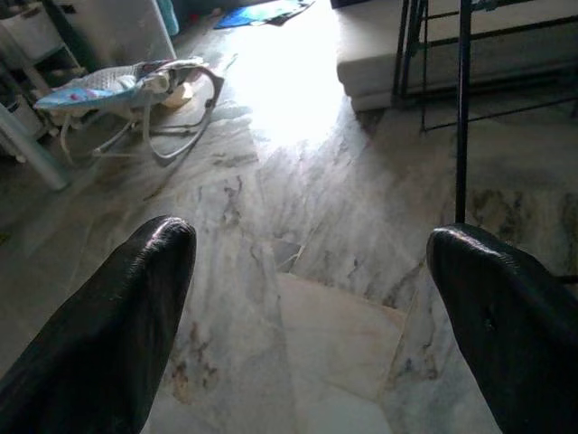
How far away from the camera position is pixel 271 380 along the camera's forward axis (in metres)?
0.742

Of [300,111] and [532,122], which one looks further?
[300,111]

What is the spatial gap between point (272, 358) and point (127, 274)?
0.763 metres

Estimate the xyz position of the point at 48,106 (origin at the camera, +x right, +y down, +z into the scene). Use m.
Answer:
(-0.780, -0.350, 1.165)

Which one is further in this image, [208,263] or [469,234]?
[208,263]

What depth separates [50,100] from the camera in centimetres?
118.0

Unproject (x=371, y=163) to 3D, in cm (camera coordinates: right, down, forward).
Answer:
(24.1, -16.0, 112.0)

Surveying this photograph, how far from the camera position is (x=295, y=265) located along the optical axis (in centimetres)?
91.8

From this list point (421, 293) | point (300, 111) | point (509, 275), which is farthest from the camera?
point (300, 111)

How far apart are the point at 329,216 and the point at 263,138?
47.8 centimetres

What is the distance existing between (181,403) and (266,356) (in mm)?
193

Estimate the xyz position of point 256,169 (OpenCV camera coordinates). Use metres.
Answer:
(-0.117, -0.153, 1.219)

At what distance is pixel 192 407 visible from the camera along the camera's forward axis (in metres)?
0.733

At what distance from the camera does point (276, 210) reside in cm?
106.6

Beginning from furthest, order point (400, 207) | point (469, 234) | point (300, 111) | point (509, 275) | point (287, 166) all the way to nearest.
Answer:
point (300, 111)
point (287, 166)
point (400, 207)
point (469, 234)
point (509, 275)

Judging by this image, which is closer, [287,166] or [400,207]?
[400,207]

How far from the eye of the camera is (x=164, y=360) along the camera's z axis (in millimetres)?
80

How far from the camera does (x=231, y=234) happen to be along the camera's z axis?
103.7 centimetres

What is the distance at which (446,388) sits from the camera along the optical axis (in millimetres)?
663

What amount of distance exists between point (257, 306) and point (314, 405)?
257 millimetres

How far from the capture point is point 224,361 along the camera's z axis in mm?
788

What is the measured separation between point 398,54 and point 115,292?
1.183 m

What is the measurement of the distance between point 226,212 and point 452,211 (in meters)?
0.628
